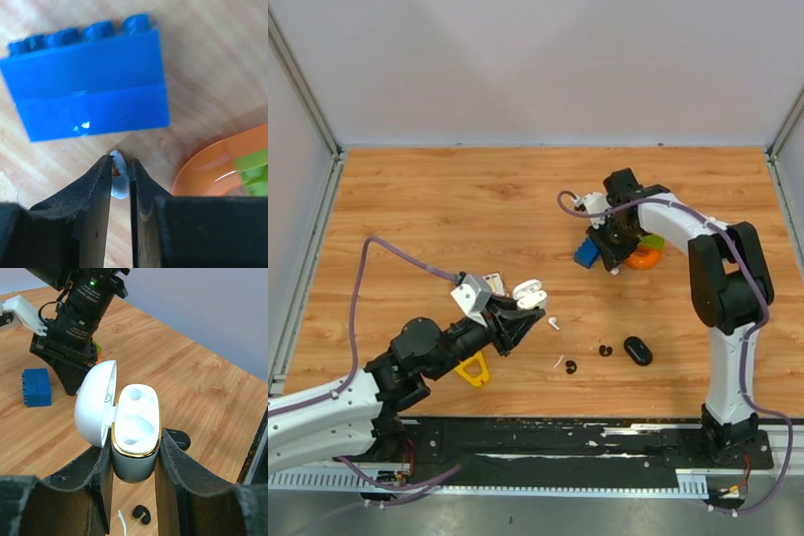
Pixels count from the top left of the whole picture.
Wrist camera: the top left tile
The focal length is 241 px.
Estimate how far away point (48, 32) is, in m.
0.116
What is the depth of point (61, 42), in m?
0.091
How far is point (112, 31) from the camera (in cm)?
9.7
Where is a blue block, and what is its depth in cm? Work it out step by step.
Location: (86, 78)
Edges: (8, 88), (163, 69)
Size in the image = √((163 - 8)² + (88 - 69)²) = 156 px
Physical size ≈ 6.3 cm
Distance from the camera = focal length × physical size / size in the image = 241 × 6.3 / 156 = 9.7 cm
